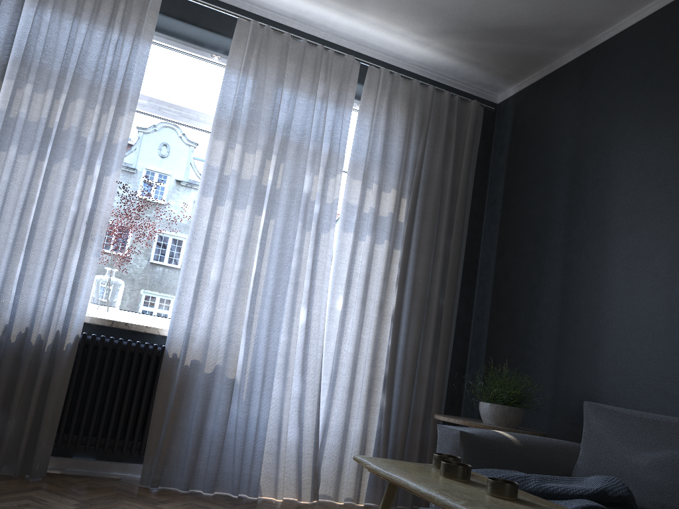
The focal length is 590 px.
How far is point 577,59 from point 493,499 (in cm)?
336

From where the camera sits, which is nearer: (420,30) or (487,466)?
(487,466)

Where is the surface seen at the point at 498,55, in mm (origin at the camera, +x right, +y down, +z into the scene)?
(1072, -1408, 3967)

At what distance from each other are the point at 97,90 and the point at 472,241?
104 inches

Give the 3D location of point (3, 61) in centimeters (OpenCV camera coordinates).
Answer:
(-176, -106, 308)

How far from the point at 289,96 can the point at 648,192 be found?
2.12m

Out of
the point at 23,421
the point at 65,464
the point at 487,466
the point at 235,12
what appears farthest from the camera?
the point at 235,12

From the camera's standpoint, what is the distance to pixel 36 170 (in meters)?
3.06

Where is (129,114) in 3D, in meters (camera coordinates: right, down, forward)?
(-1.18, -0.84, 3.31)

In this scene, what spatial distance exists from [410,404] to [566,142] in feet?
6.27

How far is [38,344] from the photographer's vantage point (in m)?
3.00

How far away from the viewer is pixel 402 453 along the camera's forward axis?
3641mm

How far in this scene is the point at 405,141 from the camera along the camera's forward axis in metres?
3.95

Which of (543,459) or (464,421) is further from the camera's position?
(464,421)

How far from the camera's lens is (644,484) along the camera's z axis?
2.22 m

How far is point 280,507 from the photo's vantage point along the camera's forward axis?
3.14 meters

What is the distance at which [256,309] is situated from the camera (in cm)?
339

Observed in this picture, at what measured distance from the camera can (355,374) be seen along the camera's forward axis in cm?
359

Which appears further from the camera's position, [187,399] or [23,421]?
[187,399]

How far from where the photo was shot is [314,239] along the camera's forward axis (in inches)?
143

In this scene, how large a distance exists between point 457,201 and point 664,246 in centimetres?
144

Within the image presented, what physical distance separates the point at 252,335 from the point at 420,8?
223 cm

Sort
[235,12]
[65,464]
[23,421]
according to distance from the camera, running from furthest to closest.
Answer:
[235,12] > [65,464] > [23,421]
